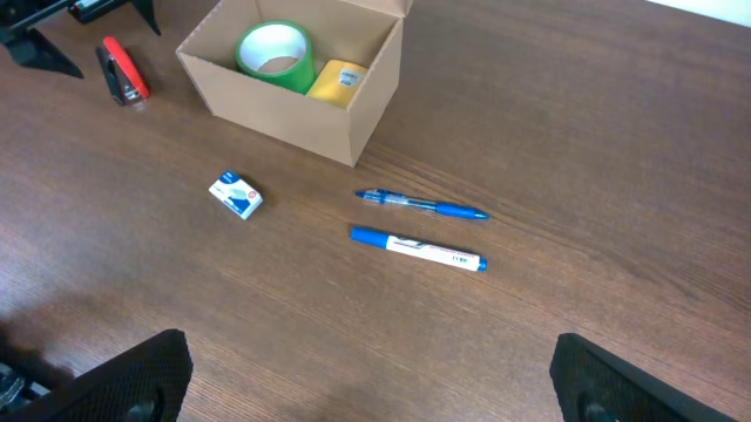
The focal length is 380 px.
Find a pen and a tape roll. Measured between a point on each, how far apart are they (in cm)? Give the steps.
Pen: pixel (462, 259), depth: about 37.9 cm
Tape roll: pixel (277, 40), depth: about 47.2 cm
Difference across the image: about 33.3 cm
Depth difference = 47.2 - 37.9 = 9.3 cm
Straight-line distance = sqrt(difference across the image^2 + depth difference^2) = sqrt(33.3^2 + 9.3^2) = 34.6 cm
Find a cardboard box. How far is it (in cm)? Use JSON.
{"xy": [353, 27], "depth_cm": 42.9}
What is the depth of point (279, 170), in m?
0.44
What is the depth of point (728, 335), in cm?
35.8
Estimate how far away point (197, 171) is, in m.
0.44
